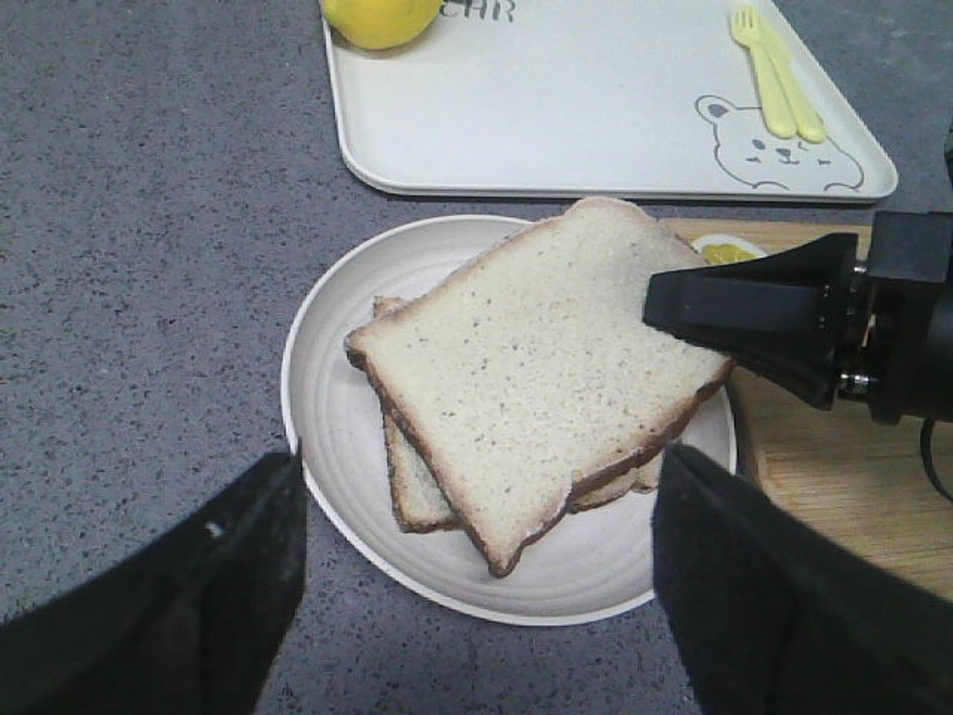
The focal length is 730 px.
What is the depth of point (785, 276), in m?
0.264
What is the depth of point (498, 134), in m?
0.454
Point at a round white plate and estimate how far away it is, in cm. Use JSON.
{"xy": [335, 359], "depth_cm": 32.5}
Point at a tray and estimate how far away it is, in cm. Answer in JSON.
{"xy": [566, 105], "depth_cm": 48.8}
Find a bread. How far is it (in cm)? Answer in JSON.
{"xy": [529, 374], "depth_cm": 28.8}
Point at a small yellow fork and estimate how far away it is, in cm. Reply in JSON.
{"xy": [773, 84], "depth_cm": 54.5}
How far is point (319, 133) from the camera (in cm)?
41.9
